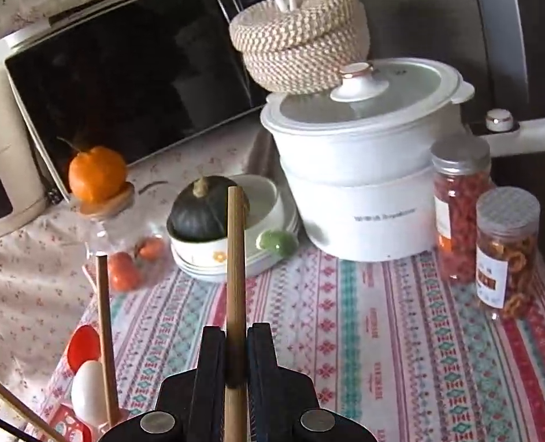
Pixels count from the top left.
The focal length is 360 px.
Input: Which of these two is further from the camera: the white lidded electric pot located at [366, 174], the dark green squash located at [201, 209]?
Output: dark green squash
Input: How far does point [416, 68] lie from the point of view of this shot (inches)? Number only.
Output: 19.5
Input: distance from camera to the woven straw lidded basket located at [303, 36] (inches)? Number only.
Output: 17.3
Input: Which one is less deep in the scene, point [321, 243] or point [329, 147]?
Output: point [329, 147]
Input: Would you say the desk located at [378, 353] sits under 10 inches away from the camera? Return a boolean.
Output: False
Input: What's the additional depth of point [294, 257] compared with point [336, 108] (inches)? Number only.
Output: 3.9
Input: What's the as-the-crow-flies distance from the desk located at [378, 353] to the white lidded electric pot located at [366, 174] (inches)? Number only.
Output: 7.0
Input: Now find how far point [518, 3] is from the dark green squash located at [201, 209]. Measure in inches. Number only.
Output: 20.2
